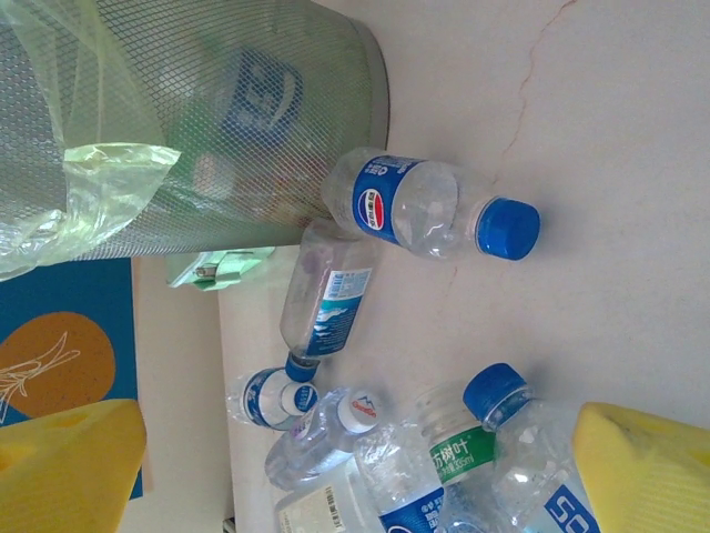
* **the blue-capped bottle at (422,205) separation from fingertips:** 16 cm
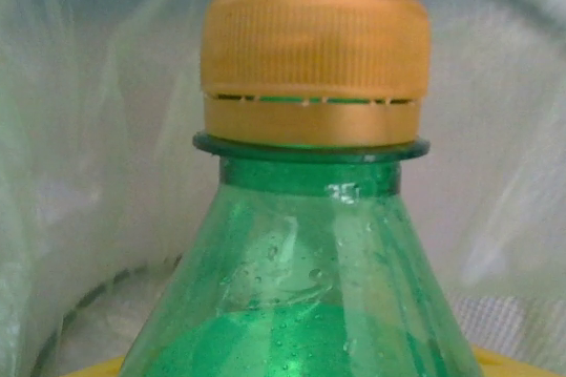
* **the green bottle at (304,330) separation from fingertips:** 4 cm
